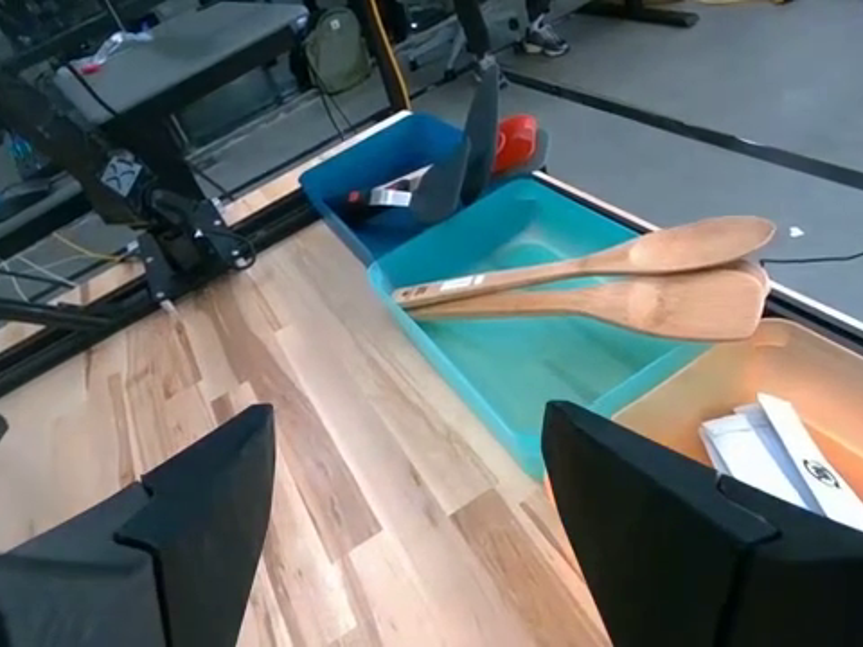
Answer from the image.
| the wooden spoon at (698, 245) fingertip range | 13.9in |
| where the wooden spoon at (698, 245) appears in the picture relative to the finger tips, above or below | above |
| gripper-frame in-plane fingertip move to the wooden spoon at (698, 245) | right 8.3in; down 1.1in |
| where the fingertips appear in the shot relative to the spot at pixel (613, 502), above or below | above |
